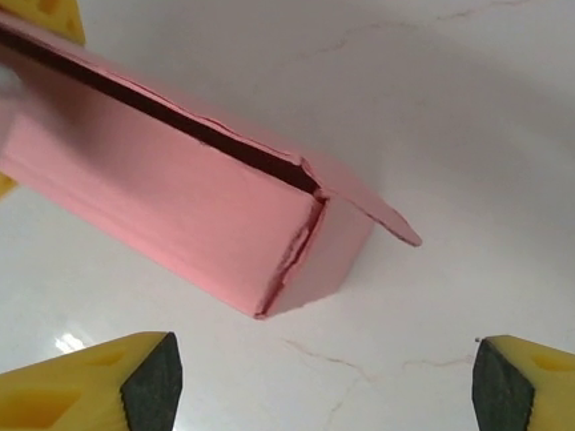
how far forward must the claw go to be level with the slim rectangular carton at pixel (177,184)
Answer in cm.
about 6.4 cm
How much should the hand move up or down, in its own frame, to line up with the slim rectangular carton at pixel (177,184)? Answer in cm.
0.1 cm up
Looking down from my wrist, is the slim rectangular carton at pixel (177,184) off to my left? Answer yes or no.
yes
